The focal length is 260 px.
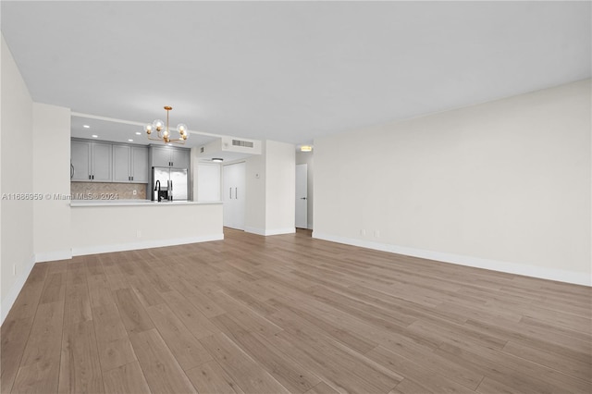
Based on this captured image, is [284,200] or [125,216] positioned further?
[284,200]

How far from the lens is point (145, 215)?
5508mm

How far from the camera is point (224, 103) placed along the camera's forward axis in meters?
4.34

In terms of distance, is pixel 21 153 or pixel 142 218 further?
pixel 142 218

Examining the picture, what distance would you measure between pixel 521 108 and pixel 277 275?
4.37 metres

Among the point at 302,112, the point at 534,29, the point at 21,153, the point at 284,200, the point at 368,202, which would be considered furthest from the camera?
the point at 284,200

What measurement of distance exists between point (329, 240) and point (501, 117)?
4.23m

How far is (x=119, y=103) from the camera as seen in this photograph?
14.2ft

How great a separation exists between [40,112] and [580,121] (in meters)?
8.04

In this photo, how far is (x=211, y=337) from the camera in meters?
2.13

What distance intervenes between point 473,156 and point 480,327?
9.94ft

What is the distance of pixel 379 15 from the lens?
2.16 m

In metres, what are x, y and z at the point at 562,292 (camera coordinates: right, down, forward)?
(3.27, 1.17, 3.21)

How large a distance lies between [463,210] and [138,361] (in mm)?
4864

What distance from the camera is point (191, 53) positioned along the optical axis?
9.06 feet

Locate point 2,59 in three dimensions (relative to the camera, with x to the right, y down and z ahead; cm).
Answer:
(-277, -129, 246)

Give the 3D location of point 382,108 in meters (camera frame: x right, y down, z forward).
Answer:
(1.51, -1.54, 4.57)

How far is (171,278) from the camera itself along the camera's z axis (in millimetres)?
3562

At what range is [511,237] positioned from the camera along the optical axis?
399 cm

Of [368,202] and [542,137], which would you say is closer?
[542,137]

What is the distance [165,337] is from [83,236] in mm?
3966

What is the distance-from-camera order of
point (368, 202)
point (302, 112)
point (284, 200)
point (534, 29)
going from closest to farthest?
point (534, 29) → point (302, 112) → point (368, 202) → point (284, 200)

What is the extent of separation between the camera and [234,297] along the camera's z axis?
2.95 metres
